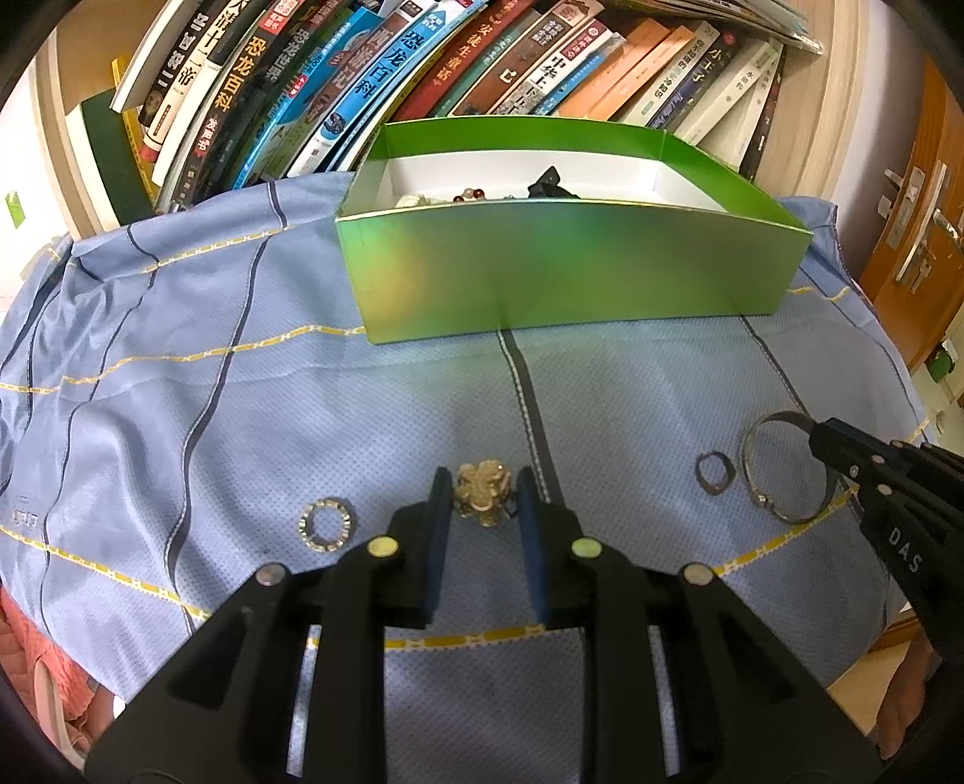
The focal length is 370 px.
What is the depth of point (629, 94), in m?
0.25
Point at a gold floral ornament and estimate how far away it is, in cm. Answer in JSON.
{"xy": [482, 492], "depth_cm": 12.2}
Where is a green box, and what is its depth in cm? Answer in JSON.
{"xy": [573, 266], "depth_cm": 16.4}
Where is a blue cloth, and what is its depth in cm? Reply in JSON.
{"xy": [181, 374], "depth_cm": 17.8}
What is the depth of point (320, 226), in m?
0.27
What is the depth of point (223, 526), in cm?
12.1
